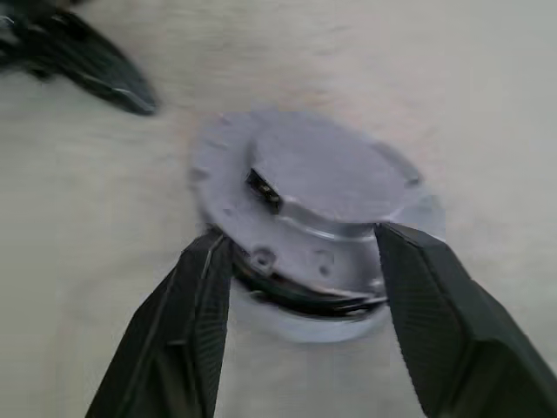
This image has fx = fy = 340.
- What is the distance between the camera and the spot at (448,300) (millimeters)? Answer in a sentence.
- I'd say 63 millimetres.
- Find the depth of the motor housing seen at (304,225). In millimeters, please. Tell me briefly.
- Roughly 104 millimetres from the viewpoint.
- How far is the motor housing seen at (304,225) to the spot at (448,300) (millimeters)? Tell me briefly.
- About 48 millimetres.
